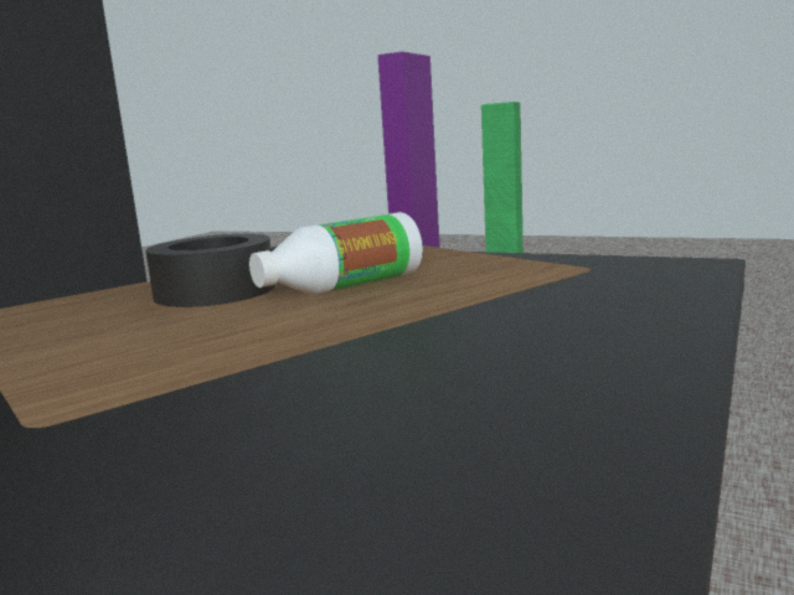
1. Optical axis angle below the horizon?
14°.
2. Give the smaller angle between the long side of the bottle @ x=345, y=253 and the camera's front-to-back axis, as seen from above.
55°.
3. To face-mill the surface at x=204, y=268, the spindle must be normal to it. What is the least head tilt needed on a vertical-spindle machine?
90°.
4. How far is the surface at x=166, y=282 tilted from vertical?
0°.
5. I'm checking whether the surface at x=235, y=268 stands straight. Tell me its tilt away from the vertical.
0°.
